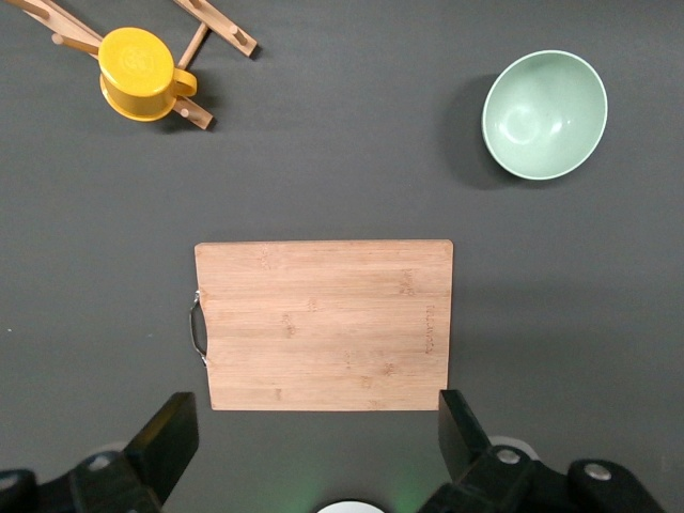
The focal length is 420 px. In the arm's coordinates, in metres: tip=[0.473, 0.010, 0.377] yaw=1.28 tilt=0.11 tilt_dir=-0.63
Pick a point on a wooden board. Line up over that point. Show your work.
Wooden board: at (333, 326)
Where the gripper would land: (348, 252)
Offset right in the image ≈ -0.022 m
Offset up in the image ≈ -0.101 m
Image right, in the arm's axes = (cos(yaw), sin(yaw)) = (cos(1.28), sin(1.28)) = (0.287, 0.958)
Image up, in the arm's axes = (-sin(yaw), cos(yaw)) = (-0.958, 0.287)
Move = offset right × image right + offset up × image up = -0.022 × (0.287, 0.958) + (-0.101) × (-0.958, 0.287) = (0.090, -0.050) m
Target = tip + move = (0.473, 0.010) + (0.090, -0.050) = (0.563, -0.040) m
Distance to move = √(0.090² + (-0.050)²) = 0.103 m
Already lined up (within 0.02 m)? 0.103 ≥ 0.02, so no
